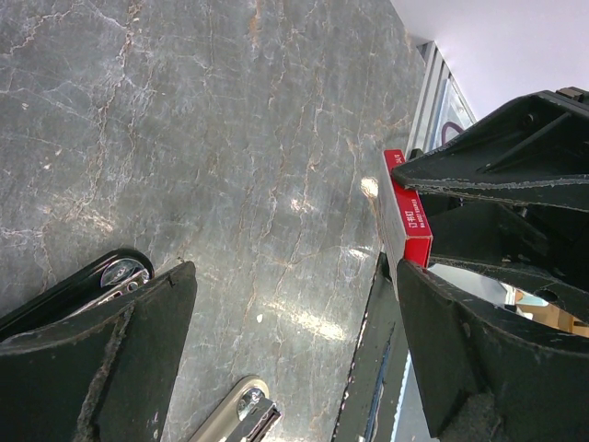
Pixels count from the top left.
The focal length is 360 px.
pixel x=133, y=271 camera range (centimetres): 22.6
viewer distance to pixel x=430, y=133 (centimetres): 57.0
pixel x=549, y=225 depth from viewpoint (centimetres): 18.8
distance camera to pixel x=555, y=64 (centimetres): 57.7
